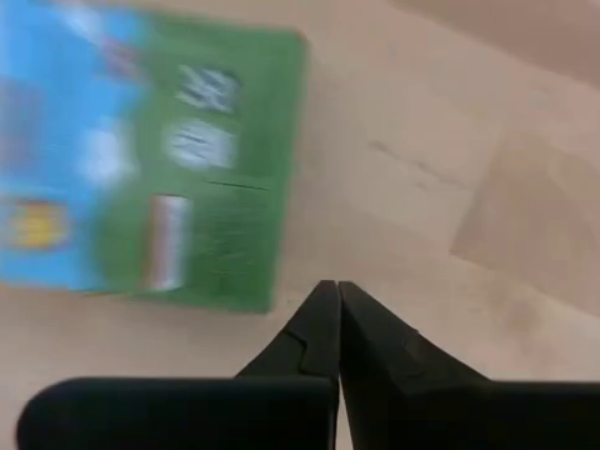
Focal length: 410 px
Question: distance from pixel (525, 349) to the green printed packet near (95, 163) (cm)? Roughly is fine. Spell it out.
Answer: Fifteen centimetres

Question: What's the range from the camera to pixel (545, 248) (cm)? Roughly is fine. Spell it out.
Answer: Fourteen centimetres

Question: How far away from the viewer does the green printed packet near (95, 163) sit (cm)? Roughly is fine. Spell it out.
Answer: Ten centimetres

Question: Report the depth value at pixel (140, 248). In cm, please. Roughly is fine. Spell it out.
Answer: Ten centimetres

